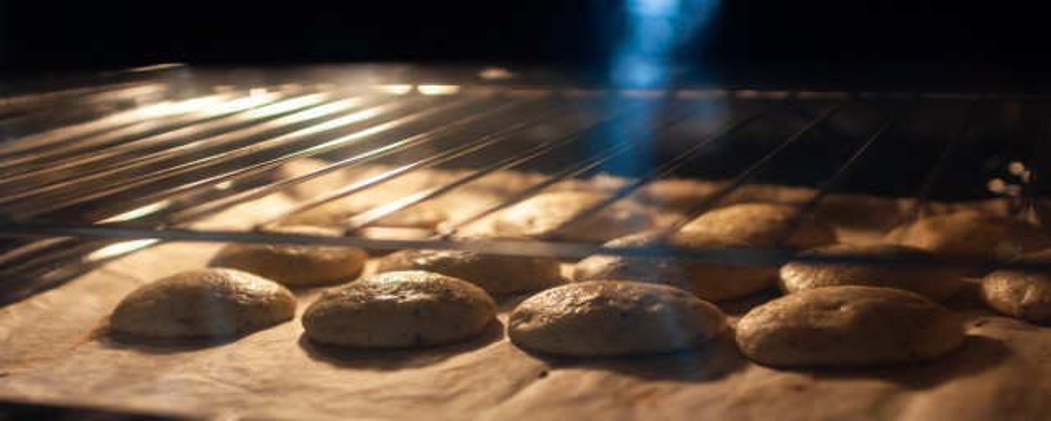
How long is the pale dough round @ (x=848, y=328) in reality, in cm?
6.9
